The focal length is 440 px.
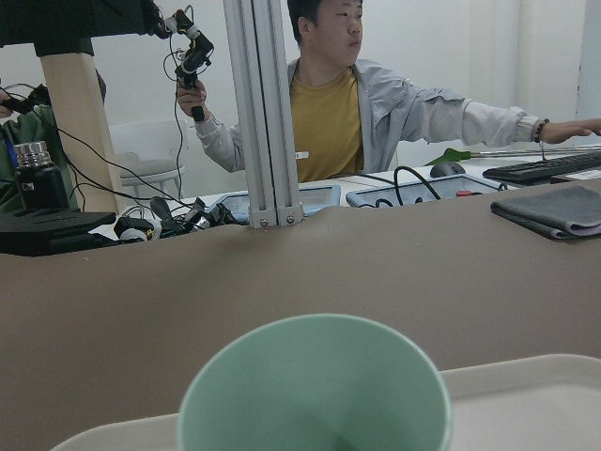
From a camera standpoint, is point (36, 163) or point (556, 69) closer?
point (36, 163)

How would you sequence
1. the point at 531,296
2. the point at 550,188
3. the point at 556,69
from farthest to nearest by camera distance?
the point at 556,69 → the point at 550,188 → the point at 531,296

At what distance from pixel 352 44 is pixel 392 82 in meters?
0.184

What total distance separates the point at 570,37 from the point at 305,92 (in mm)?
1407

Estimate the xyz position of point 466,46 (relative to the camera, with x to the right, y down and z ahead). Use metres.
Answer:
(0.939, -1.032, 2.480)

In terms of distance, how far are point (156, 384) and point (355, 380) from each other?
16.0 centimetres

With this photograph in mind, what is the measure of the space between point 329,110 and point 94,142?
636mm

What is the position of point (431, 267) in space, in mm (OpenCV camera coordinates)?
(119, 36, 401)

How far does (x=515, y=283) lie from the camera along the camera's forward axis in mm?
356

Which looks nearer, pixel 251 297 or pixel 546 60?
pixel 251 297

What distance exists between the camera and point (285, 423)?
0.577ft

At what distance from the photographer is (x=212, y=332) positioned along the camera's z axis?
33.0 cm

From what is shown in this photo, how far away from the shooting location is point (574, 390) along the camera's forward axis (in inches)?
9.13

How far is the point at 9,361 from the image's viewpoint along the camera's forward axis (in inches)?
12.55

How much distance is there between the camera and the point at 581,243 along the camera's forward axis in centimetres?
41.8

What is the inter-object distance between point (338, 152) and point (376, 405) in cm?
118.1

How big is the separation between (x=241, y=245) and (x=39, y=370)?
0.797ft

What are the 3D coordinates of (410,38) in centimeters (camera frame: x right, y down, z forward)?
(61.2, -105.5, 243.7)

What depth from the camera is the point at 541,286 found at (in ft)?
1.144

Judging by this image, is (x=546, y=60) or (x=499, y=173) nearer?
(x=499, y=173)

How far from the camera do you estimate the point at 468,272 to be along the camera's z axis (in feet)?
1.257

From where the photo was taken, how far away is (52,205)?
2.414ft

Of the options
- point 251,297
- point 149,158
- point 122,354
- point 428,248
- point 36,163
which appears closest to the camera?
point 122,354
